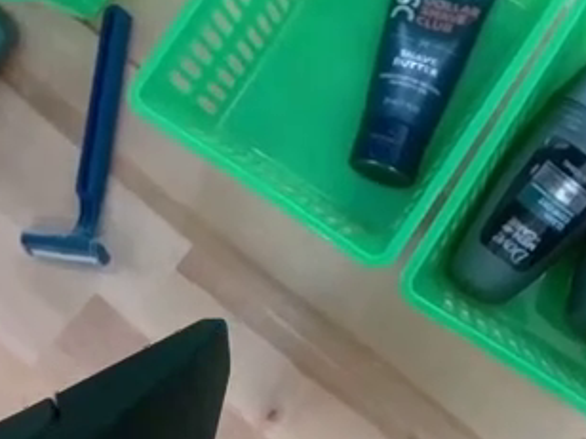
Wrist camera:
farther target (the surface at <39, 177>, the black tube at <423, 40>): the surface at <39, 177>
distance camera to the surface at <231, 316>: 278 millimetres
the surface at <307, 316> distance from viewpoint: 272 millimetres
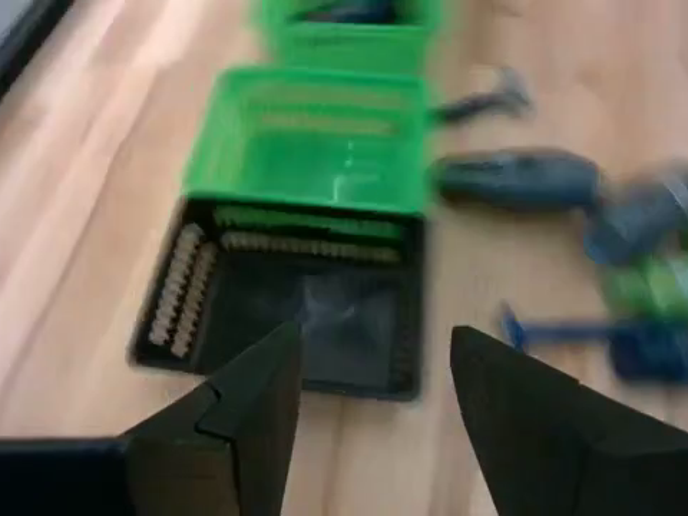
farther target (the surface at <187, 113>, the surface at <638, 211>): the surface at <187, 113>
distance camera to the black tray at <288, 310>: 302 millimetres
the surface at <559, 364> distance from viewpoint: 283 millimetres
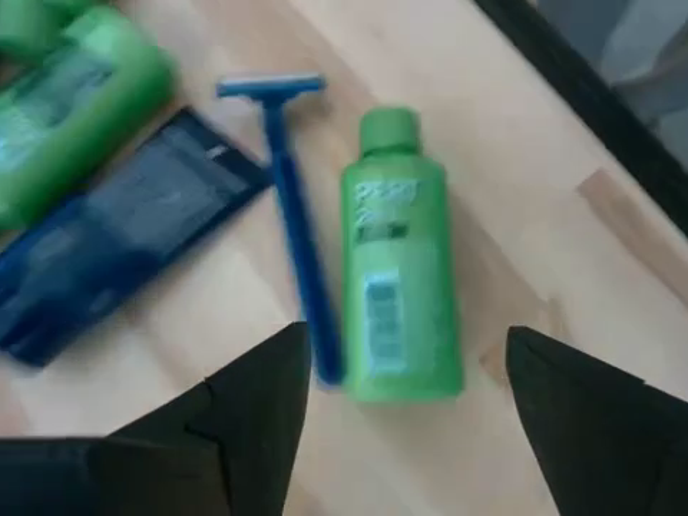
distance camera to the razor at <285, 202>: 170 millimetres
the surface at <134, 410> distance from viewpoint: 156 millimetres
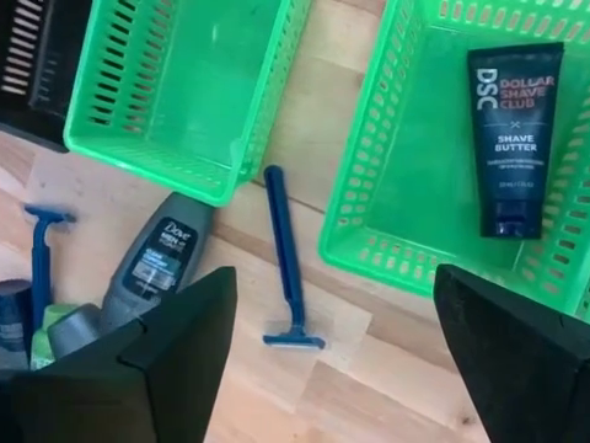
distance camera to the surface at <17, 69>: 294 millimetres
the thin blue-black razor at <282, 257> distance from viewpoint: 253 millimetres
